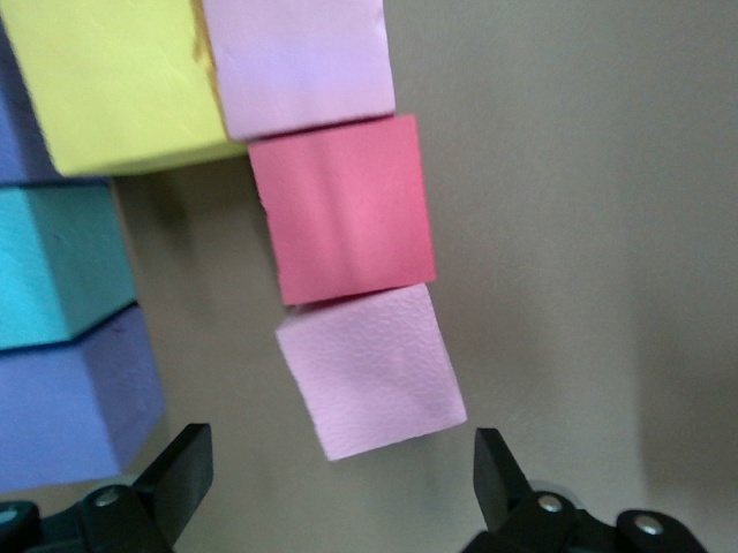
**Question:** dist the surface at (76, 440) to the surface at (675, 103)?
**Answer:** ~300 millimeters

**Question:** Work out how far the surface at (439, 28) is from the camera's viewpoint.
**Answer:** ~195 millimeters

**Question:** Work out how far the surface at (87, 163) is from the camera's viewpoint.
**Answer:** ~156 millimeters

**Question:** Depth of the surface at (391, 184) from the viewer?
**Answer:** ~156 millimeters

**Question:** The surface at (580, 203) or the surface at (76, 440): which one is nearer the camera?
**Answer:** the surface at (76, 440)

**Question:** Give me the depth of the surface at (675, 103).
**Answer:** ~202 millimeters

**Question:** The surface at (446, 31) is how far from the camera?
**Answer:** ~196 millimeters

